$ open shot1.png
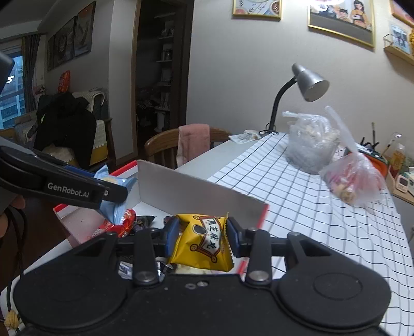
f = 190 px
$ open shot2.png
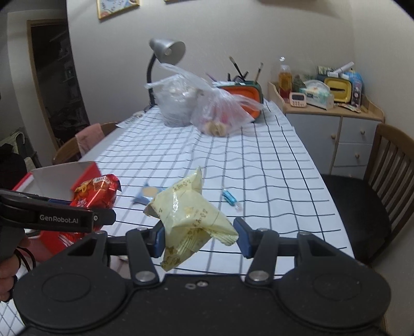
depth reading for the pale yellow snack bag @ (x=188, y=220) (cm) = 11.9
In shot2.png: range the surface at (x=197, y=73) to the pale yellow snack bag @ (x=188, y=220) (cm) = 105.9
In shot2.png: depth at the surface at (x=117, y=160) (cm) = 58.1
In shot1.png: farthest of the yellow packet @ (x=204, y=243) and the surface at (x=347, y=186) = surface at (x=347, y=186)
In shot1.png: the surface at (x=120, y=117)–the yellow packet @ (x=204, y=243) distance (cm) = 213.1
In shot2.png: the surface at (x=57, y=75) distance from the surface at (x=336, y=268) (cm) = 390.3
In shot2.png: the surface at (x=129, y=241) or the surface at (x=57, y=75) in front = surface at (x=129, y=241)
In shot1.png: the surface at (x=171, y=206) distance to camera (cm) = 39.9
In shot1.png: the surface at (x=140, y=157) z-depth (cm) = 230.3
